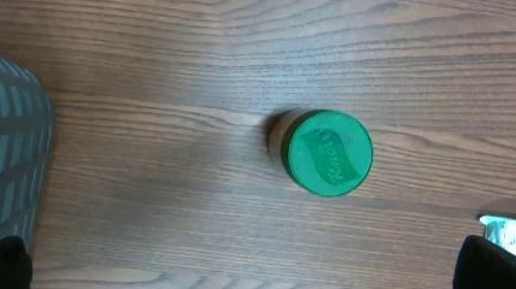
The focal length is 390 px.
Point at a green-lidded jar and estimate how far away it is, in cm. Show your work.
Pixel: (320, 142)
Edge pixels: (321, 111), (321, 195)
Apparent size = 195 - 111 = 84 px
Real size ~ 6.3 cm
Distance = focal length * real size / apparent size = 390 * 6.3 / 84 = 29.2 cm
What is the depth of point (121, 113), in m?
0.366
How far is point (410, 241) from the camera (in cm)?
38.7
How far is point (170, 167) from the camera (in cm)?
37.1
